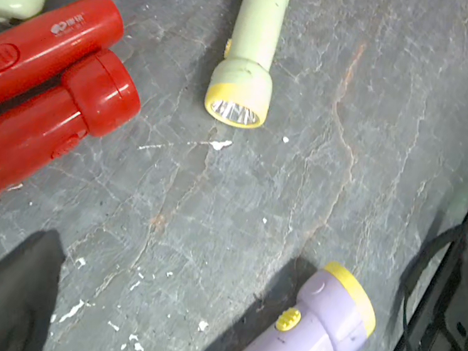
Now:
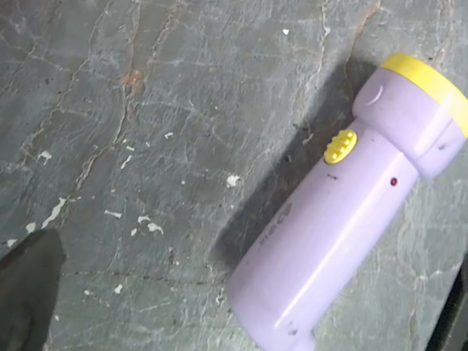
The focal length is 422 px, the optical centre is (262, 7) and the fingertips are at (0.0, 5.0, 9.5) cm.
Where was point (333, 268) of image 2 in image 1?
out of view
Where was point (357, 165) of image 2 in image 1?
[299, 336]
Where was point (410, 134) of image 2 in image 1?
[335, 322]
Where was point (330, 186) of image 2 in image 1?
[278, 347]
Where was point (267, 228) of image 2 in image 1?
out of view
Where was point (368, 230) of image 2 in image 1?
out of view
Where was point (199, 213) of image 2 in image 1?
[173, 346]
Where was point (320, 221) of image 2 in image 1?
out of view
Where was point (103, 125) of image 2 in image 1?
[128, 250]
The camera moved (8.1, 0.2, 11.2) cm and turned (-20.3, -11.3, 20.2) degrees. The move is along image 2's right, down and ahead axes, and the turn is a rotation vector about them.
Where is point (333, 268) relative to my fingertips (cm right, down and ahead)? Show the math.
Match in image 1: out of view, so can't triangulate
Depth by eye: about 16.2 cm
Right of the camera: about 2.7 cm
Down from the camera: about 9.4 cm
From the fingertips = (right, down, depth) - fingertips = (2.7, 9.4, 16.2) - (0.0, 5.0, 9.5) = (2.7, 4.4, 6.7) cm
Between the fingers? no
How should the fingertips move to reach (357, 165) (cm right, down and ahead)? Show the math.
Match in image 1: (299, 336)
Lens distortion: small, but non-square pixels can throw off triangulation
Depth by eye: about 17.0 cm
Right of the camera: about 3.8 cm
Down from the camera: about 6.0 cm
From the fingertips = (right, down, depth) - fingertips = (3.8, 6.0, 17.0) - (0.0, 5.0, 9.5) = (3.8, 1.0, 7.5) cm
Between the fingers? no
